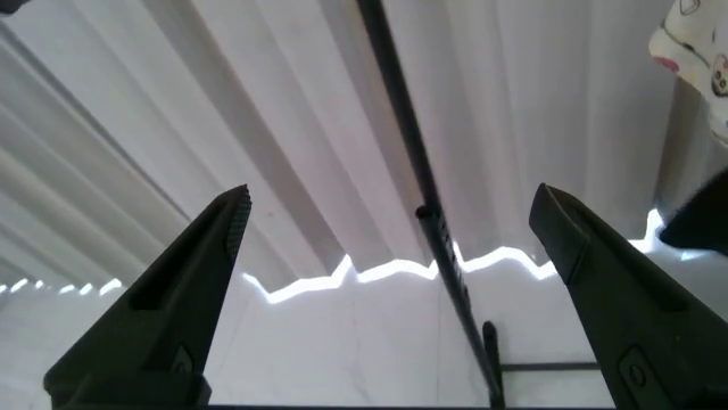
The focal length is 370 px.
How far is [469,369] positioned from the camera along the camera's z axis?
1.043 metres

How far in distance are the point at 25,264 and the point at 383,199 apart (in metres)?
1.788

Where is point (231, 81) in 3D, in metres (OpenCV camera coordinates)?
(-0.296, -0.295, 0.856)

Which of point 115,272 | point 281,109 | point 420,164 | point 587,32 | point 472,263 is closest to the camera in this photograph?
point 420,164

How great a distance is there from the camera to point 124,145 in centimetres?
104.0

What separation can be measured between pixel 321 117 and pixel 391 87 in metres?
0.571

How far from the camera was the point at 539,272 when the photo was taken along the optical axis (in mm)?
1139

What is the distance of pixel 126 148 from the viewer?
105.0cm

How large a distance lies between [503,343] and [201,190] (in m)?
0.988

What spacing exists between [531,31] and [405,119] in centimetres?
50.2

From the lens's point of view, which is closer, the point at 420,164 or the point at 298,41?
the point at 420,164

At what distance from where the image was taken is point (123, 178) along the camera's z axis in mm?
1270

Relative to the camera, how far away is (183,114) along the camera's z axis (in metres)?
0.909

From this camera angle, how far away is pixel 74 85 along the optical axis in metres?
0.913

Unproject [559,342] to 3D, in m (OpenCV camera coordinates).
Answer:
(0.547, 0.365, 1.009)

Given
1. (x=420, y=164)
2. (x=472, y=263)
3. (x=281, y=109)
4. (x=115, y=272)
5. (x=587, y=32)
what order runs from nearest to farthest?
1. (x=420, y=164)
2. (x=587, y=32)
3. (x=281, y=109)
4. (x=472, y=263)
5. (x=115, y=272)

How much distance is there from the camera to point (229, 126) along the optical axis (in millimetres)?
933

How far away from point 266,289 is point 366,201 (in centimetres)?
61.7

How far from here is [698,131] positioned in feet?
2.640

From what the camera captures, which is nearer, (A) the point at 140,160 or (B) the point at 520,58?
(B) the point at 520,58

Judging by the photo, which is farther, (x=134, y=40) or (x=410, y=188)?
(x=410, y=188)

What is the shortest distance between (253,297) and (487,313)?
875mm

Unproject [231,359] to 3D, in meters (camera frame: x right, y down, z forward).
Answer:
(-0.459, 0.540, 1.329)
